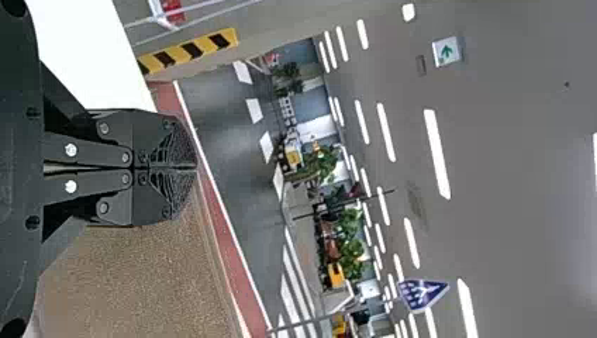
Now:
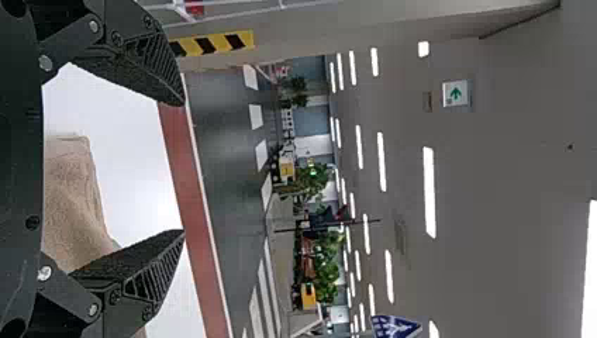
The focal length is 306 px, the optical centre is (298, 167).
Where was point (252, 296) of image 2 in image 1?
[282, 283]
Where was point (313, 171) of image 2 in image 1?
[320, 154]
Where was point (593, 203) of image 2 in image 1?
[595, 137]
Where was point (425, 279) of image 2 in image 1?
[447, 240]
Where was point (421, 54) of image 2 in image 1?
[407, 17]
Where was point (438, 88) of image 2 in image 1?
[429, 49]
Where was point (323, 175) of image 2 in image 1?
[331, 156]
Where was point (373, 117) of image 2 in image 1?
[371, 90]
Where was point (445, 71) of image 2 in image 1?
[434, 31]
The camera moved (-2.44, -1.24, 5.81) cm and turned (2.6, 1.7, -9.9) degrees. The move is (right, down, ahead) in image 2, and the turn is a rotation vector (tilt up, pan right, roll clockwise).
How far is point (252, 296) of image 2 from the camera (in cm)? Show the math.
In image 1: (282, 283)
Lens distortion: small
Corrected for the turn = (282, 283) rotated by (-2.6, -1.7, 9.9) degrees = (251, 294)
Shift in y = 294 - 296 = -2 px, too small to triangulate
Depth ≈ 466.0 cm
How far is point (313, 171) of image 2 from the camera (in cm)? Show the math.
In image 1: (320, 154)
Lens distortion: small
Corrected for the turn = (320, 154) rotated by (-2.6, -1.7, 9.9) degrees = (312, 171)
Shift in x = 312 - 313 = -1 px, too small to triangulate
Depth ≈ 966.1 cm
